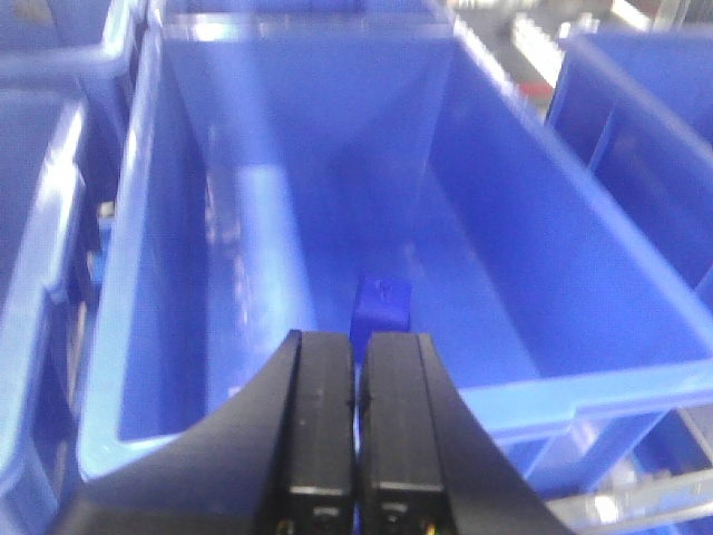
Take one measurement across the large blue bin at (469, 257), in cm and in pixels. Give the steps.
Real size: about 34.8 cm
Opposite edges: (112, 247), (666, 263)
Apparent size = sqrt((666 - 112)^2 + (263 - 247)^2) = 554 px
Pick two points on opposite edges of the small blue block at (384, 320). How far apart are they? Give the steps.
Real size: about 4.4 cm
Opposite edges: (352, 318), (409, 323)
Apparent size = sqrt((409 - 352)^2 + (323 - 318)^2) = 57 px
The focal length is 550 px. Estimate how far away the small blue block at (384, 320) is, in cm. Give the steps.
Depth = focal length * real size / apparent size = 550 * 4.4 / 57 = 42.5 cm
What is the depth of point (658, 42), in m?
0.675
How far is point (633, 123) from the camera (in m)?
0.533
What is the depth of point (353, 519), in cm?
7.9
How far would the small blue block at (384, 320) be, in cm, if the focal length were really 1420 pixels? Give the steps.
Depth = focal length * real size / apparent size = 1420 * 4.4 / 57 = 109.6 cm
